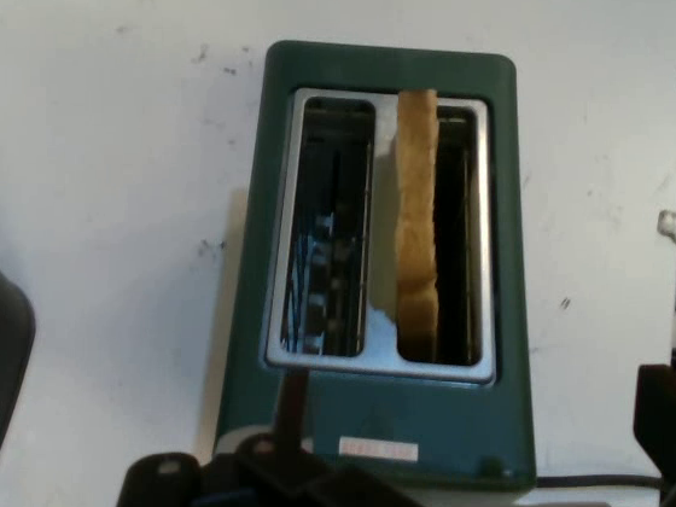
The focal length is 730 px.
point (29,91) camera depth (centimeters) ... 52.9
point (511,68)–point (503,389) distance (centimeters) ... 16.0
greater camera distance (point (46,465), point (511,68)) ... point (46,465)
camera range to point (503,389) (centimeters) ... 28.9
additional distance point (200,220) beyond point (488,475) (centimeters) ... 21.4
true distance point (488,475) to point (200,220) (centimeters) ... 28.1
